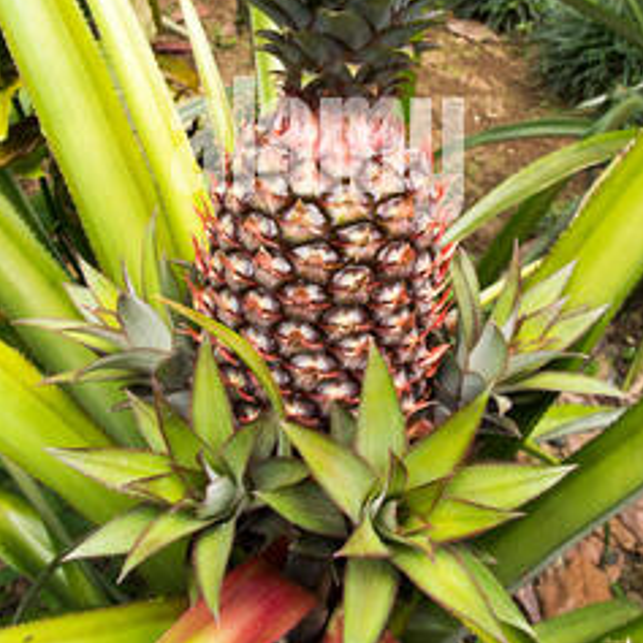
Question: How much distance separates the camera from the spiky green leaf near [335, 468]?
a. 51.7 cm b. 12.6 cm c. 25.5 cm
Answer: a

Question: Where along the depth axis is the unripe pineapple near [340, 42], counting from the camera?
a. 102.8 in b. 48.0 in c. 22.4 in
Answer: c

